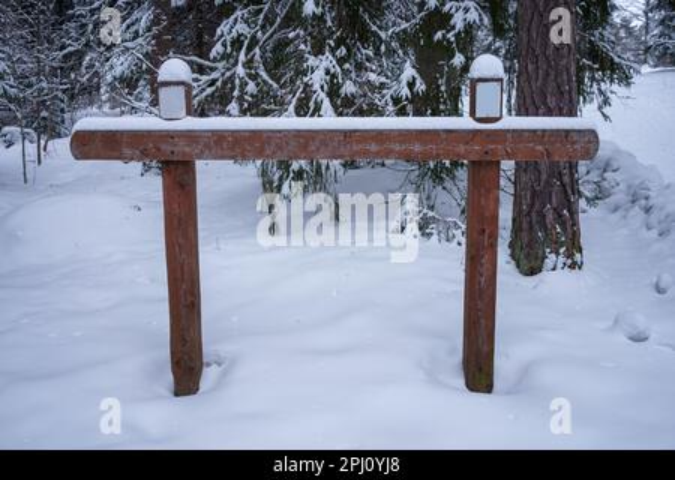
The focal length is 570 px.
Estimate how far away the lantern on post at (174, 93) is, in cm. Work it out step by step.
Endpoints: (174, 58), (174, 119)
Physical span ≈ 33.0 cm
Apparent span = 119 - 58 = 61 px
Depth = focal length × physical span / apparent span = 570 × 33.0 / 61 = 308.4 cm
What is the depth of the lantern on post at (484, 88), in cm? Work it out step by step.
Endpoints: (486, 53), (486, 123)
Physical span ≈ 36.4 cm
Apparent span = 123 - 53 = 70 px
Depth = focal length × physical span / apparent span = 570 × 36.4 / 70 = 296.4 cm
